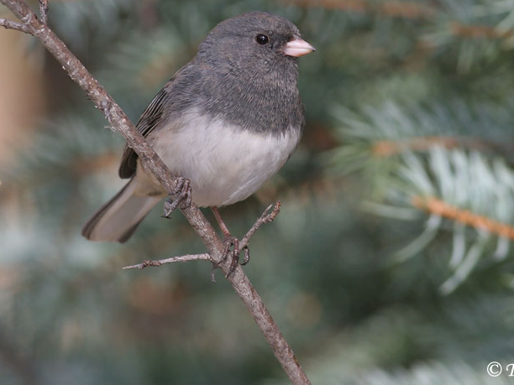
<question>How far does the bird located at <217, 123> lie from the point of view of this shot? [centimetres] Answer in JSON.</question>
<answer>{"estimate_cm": 44.2}</answer>
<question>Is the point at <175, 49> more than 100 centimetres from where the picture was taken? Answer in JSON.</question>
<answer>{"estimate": false}</answer>
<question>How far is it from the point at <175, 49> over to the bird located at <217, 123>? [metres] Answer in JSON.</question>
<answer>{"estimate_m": 0.102}</answer>
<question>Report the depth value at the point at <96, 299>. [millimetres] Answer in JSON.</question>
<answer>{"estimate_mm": 524}</answer>
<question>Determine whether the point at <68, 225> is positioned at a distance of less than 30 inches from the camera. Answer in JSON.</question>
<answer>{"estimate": true}</answer>
